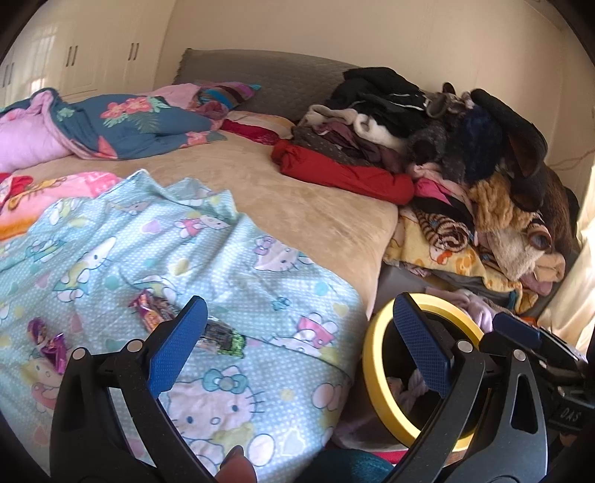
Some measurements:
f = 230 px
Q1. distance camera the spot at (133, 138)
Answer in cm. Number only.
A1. 58.8

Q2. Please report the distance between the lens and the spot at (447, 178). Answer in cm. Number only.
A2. 67.3

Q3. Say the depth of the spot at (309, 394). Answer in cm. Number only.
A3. 20.3

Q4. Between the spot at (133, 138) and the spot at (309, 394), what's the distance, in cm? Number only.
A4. 86.3

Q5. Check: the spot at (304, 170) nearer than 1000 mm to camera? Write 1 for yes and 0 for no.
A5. 1

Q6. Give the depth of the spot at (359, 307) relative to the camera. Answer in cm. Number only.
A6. 34.0

